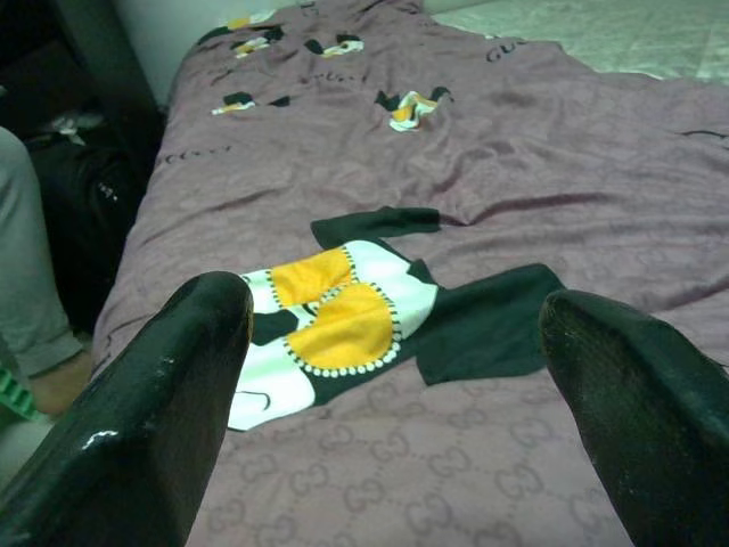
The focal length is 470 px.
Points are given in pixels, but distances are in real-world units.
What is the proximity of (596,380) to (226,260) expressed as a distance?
1.195ft

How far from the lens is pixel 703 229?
0.998 feet

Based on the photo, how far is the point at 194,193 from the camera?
0.547m

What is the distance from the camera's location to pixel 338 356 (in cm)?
27.7

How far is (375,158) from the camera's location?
0.522 metres

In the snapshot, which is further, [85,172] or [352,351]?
[85,172]

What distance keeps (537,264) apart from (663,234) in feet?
0.312

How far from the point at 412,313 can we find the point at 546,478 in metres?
0.129

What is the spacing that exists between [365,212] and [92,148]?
0.806 metres

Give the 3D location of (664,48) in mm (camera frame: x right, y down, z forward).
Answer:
(460, -341, 701)

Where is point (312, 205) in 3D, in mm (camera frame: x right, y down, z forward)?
(-51, -65, 459)

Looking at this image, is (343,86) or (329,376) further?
(343,86)

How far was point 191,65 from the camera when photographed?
3.588 ft

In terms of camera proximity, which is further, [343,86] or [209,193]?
[343,86]

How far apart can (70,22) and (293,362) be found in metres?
0.941

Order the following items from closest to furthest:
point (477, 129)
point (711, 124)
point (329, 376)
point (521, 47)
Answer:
1. point (329, 376)
2. point (711, 124)
3. point (477, 129)
4. point (521, 47)

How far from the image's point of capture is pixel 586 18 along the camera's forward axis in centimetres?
95.2

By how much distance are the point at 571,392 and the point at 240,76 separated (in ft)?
3.195

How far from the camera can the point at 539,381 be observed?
21.3 cm

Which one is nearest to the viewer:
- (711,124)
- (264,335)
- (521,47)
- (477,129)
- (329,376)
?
(329,376)

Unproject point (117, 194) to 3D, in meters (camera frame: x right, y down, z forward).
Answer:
(-0.509, -0.160, 0.956)

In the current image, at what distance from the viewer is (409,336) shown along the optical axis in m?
0.278

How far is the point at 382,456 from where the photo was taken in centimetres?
19.5
